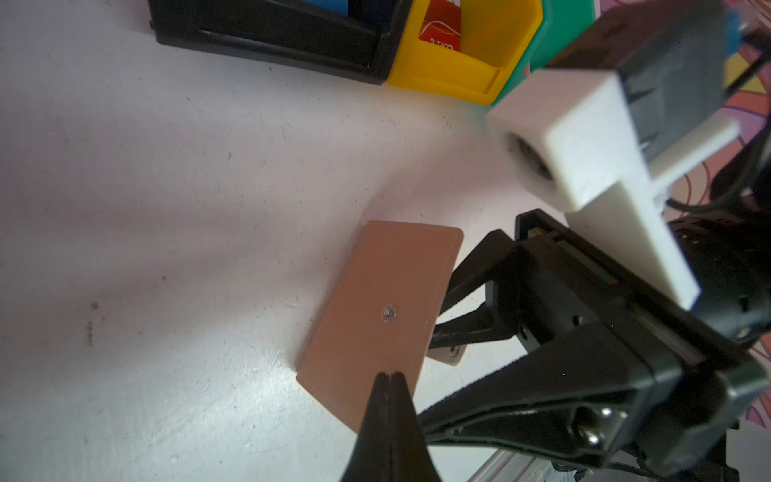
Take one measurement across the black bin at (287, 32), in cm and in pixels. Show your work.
Real size ≈ 11.9 cm
Edge pixels: (158, 42), (399, 42)
Size in pixels = 399 − 158 = 241 px
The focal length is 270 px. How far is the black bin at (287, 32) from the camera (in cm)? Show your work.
Depth = focal length × real size / size in pixels = 270 × 11.9 / 241 = 13.3 cm
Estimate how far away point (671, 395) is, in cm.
8.9
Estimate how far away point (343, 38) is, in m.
0.150
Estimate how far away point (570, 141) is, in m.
0.066
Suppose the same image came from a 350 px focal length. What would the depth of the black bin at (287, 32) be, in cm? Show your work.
Depth = focal length × real size / size in pixels = 350 × 11.9 / 241 = 17.3 cm
